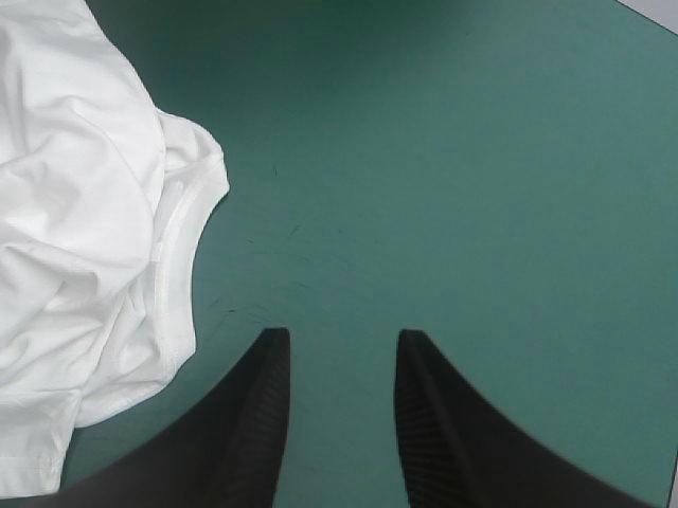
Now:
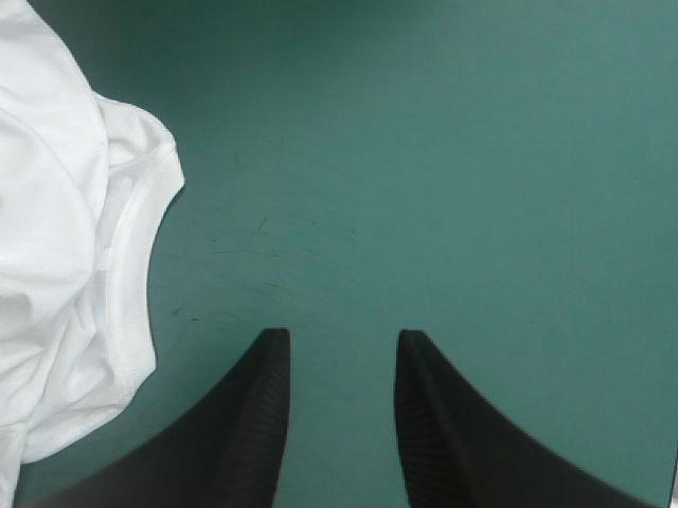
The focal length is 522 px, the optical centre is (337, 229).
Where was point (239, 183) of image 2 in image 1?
[277, 192]
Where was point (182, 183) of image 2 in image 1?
[227, 190]
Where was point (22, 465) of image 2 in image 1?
[75, 428]
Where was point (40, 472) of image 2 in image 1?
[89, 437]
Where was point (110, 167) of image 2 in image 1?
[166, 172]
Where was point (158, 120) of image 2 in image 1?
[209, 133]
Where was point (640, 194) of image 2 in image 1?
[641, 223]
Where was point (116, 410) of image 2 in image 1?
[159, 385]
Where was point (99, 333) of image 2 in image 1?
[148, 316]
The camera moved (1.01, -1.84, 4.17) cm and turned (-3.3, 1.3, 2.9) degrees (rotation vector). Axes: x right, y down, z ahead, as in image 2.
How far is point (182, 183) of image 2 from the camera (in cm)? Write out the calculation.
Match in image 1: (227, 190)
Lens distortion: small
With the camera's turn undone = (227, 190) rotated by (3.3, -1.3, -2.9) degrees = (211, 165)
Parallax in x = 211 - 182 = 29 px
Pixels from centre = 211 - 337 = -126 px
Depth = (focal length * move right - pixels from centre * move ahead) / parallax = (522 * 1.01 - (-126) * 4.17) / 29 = (527.22 - (-525.42)) / 29 = 1052.64 / 29 = 36.3 cm
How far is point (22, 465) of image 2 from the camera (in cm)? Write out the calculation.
Match in image 1: (75, 428)
Lens distortion: small
With the camera's turn undone = (75, 428) rotated by (3.3, -1.3, -2.9) degrees = (75, 409)
Parallax in y = 409 - 465 = -56 px
Pixels from centre = 409 - 229 = 180 px
Depth = (focal length * move down - pixels from centre * move ahead) / parallax = (522 * (-1.84) - 180 * 4.17) / (-56) = (-960.48 - 750.6) / (-56) = -1711.08 / (-56) = 30.6 cm
